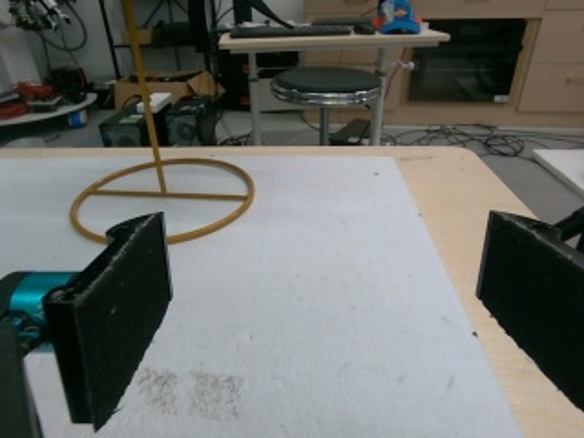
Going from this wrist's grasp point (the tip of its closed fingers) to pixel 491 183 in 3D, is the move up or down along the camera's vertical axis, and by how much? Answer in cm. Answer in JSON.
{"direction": "up", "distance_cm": 4.4}

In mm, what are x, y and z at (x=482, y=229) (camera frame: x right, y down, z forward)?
(163, 9, 343)

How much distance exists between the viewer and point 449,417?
17.4 cm

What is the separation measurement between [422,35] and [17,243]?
1.441 m

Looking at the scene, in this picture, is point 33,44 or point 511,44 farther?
point 33,44

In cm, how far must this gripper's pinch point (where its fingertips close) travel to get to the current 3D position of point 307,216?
21.3

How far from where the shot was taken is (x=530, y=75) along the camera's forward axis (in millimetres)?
2302

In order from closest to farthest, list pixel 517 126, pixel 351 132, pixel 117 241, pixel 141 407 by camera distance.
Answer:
pixel 117 241 < pixel 141 407 < pixel 351 132 < pixel 517 126

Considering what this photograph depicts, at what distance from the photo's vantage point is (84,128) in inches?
103.26

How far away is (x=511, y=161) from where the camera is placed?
2046 mm

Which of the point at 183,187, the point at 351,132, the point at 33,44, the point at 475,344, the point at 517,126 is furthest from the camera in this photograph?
the point at 33,44

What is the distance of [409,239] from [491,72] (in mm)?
2504

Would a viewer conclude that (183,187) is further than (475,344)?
Yes

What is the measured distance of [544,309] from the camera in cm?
8.1

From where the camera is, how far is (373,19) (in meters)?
1.607

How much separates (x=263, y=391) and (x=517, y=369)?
0.141 metres

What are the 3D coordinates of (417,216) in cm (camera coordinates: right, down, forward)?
(10.1, -0.2, 32.4)

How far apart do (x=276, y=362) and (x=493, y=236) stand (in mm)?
135

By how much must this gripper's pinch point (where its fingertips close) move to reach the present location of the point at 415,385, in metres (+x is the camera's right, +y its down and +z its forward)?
(0.052, 0.072, 0.075)

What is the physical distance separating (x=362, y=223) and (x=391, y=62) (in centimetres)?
230.3

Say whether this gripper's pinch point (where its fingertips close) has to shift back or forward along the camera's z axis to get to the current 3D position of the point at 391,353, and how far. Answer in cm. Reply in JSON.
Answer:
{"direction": "forward", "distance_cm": 9.2}

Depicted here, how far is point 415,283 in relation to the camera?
0.251 meters

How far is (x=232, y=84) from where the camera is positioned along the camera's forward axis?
2.636 m

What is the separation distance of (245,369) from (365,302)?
0.082m

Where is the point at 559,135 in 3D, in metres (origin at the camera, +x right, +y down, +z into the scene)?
(1.562, -0.487, 2.339)

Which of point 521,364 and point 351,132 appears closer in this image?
point 521,364

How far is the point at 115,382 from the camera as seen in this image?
7.3cm
